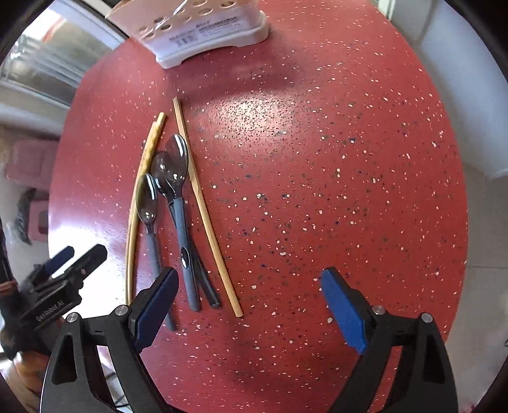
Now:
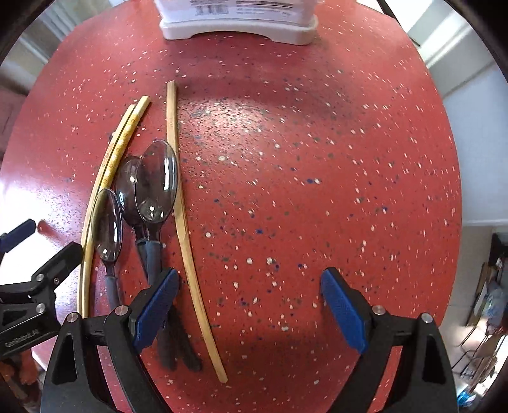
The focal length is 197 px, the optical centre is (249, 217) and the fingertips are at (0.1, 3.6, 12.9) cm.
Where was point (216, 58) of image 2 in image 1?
[202, 73]
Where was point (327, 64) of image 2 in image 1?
[283, 49]
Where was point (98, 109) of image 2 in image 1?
[129, 128]
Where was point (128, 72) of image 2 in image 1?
[144, 99]
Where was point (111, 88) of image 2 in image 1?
[135, 113]
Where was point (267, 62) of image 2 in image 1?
[237, 64]
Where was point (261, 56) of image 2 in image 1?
[232, 61]
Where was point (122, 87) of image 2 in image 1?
[143, 110]
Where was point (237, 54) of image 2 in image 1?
[216, 66]
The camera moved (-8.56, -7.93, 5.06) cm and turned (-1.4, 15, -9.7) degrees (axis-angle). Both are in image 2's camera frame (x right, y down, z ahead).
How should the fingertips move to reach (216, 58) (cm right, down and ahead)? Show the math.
Match in image 1: (202, 73)
Lens distortion: too large to triangulate
Estimated depth ≈ 11.0 cm
Right of the camera ≈ -2.5 cm
Down from the camera ≈ -11.9 cm
Offset = (right, down, depth) - fingertips = (-2.5, -11.9, 11.0) - (0.1, 3.6, 12.9) = (-2.6, -15.5, -1.9) cm
If I closed now, would that point be between the fingertips? no
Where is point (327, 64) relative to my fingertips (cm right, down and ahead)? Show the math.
Match in image 1: (283, 49)
Lens distortion: too large to triangulate
Estimated depth ≈ 11.0 cm
Right of the camera ≈ 6.1 cm
Down from the camera ≈ -12.0 cm
Offset = (right, down, depth) - fingertips = (6.1, -12.0, 11.0) - (0.1, 3.6, 12.9) = (6.0, -15.6, -1.9) cm
If I closed now, would that point be between the fingertips? no
